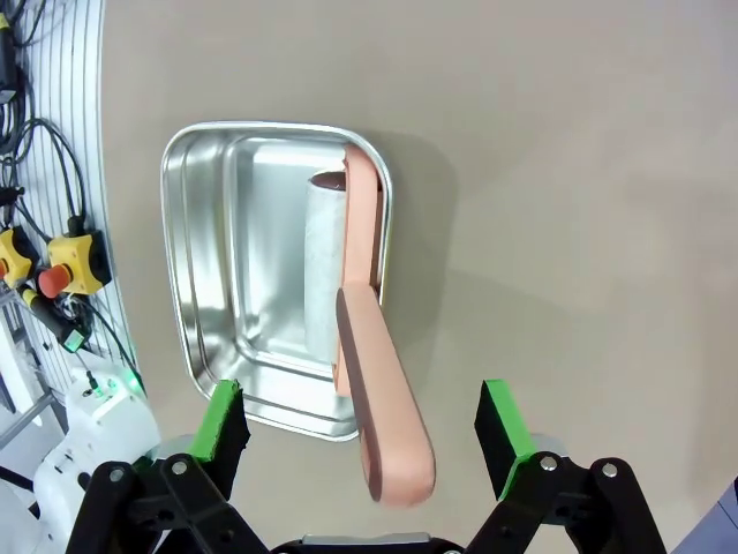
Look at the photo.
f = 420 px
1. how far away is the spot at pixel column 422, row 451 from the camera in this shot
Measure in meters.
about 0.113 meters
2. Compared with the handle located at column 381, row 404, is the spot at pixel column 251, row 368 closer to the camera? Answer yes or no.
no
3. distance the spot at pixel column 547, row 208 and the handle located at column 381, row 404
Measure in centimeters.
about 15.6 centimeters
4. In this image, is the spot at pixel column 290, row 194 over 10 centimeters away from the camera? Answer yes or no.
yes
